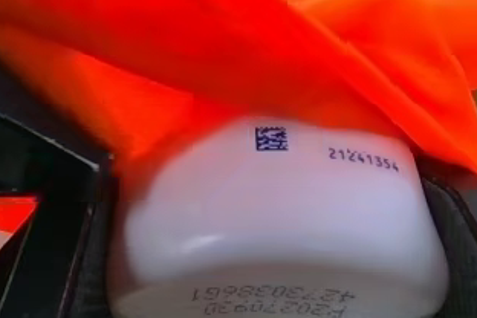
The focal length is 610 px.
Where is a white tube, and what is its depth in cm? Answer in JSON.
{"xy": [277, 251], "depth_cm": 6.7}
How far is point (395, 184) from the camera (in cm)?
7.5
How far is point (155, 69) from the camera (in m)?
0.078
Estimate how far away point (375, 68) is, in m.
0.084
